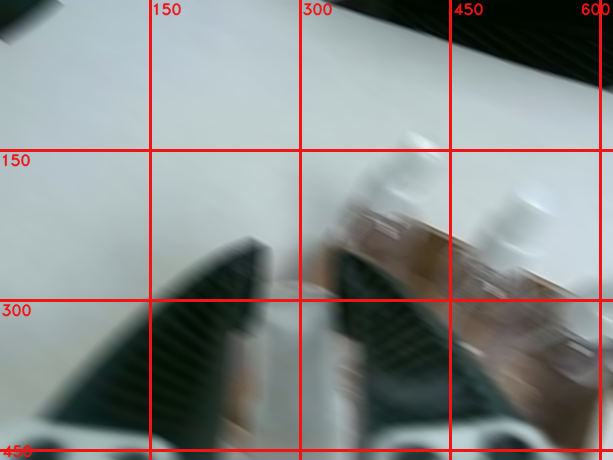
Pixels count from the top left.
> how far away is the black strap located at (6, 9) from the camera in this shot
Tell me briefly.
58.3cm from the camera.
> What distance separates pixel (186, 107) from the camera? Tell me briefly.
51.5cm from the camera.
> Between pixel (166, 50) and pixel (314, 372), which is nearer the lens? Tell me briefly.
Pixel (314, 372), by the look of it.
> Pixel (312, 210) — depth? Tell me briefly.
Around 44.3cm.
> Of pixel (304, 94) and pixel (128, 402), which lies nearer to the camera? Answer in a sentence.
The closer one is pixel (128, 402).
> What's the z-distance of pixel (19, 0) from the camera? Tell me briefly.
Roughly 59.4cm.
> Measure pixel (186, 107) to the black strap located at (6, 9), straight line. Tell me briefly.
Close to 24.2cm.
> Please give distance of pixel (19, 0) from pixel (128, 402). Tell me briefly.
Close to 63.5cm.
